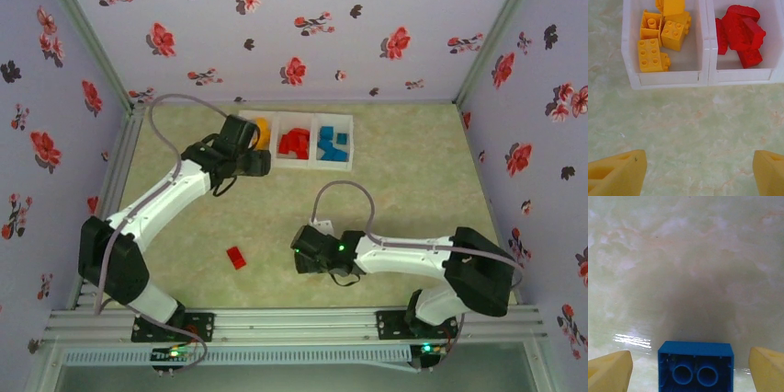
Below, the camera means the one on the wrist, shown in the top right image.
Lining up the fingers on the bins near (708, 61) means moving them one centimetre to the right and zero centimetres up.
Moving straight along its axis, the tool tip reaches the level of the bins near (708, 61) after sixteen centimetres.
